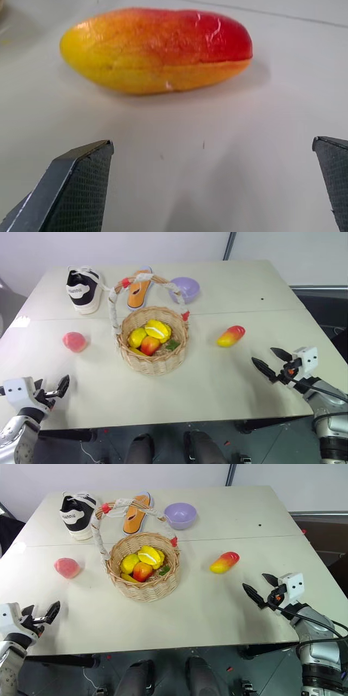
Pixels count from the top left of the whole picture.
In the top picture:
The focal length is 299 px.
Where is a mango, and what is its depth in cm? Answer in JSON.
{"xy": [156, 49], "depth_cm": 16.7}
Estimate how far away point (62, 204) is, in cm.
6.4
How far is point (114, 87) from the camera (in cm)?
17.9
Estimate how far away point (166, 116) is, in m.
0.18
